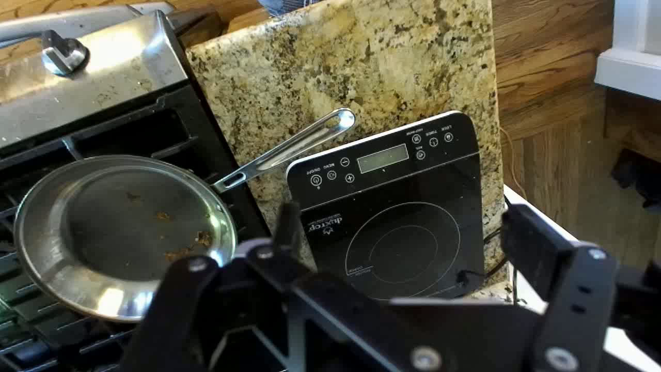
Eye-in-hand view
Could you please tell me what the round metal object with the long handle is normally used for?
Frying or cooking food

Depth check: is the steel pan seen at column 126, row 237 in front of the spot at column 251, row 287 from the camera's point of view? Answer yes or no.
No.

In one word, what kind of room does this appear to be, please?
Kitchen

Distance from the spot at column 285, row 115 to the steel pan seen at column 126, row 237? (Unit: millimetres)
Around 290 mm.

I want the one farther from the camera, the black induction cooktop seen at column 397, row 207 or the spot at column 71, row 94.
The black induction cooktop seen at column 397, row 207.

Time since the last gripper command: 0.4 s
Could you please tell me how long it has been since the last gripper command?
0.4 s

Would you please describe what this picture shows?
A metal pan with some brown residue rests on a stove beside a speckled counter holding a black portable cooktop, with dark gripper parts in the foreground.

